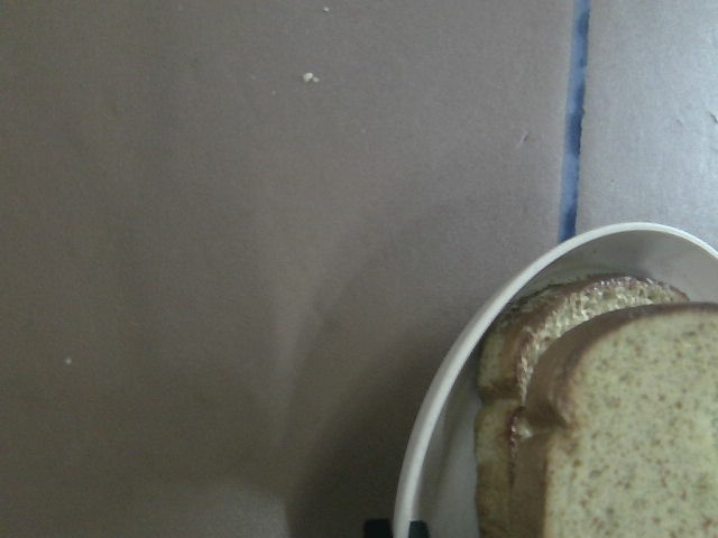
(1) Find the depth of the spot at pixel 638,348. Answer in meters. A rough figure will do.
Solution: about 0.16 m
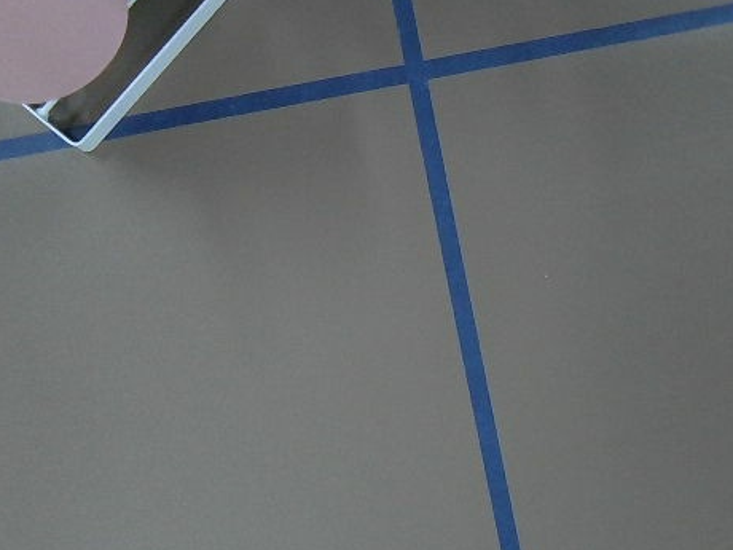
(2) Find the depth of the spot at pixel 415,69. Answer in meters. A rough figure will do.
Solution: about 0.38 m
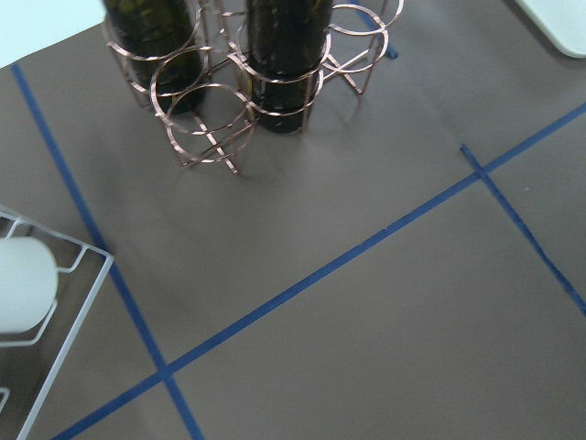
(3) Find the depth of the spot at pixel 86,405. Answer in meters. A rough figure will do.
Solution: about 0.39 m
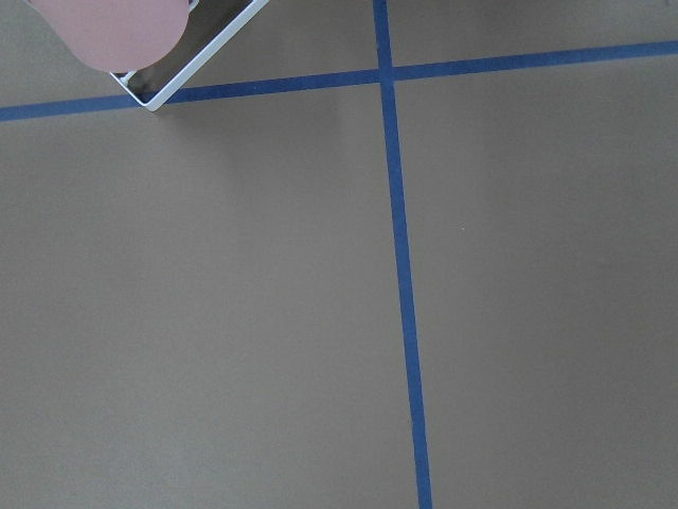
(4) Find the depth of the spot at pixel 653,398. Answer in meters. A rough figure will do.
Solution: about 0.36 m
